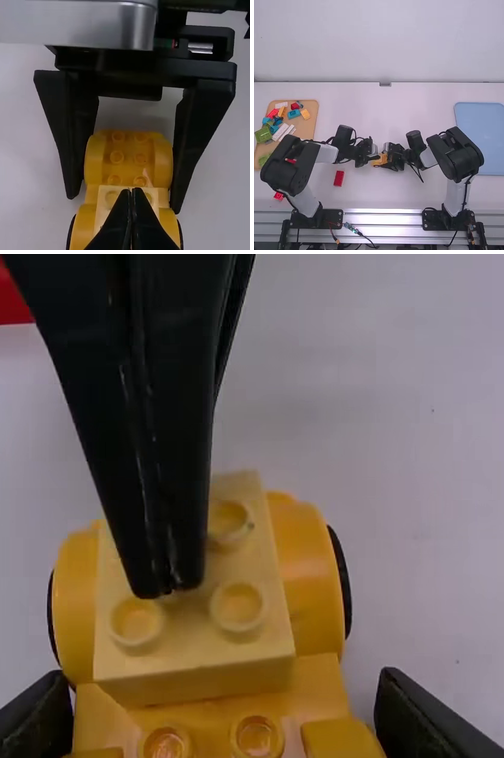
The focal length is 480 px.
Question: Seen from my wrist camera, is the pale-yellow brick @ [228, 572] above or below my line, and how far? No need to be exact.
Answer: up: 31 millimetres

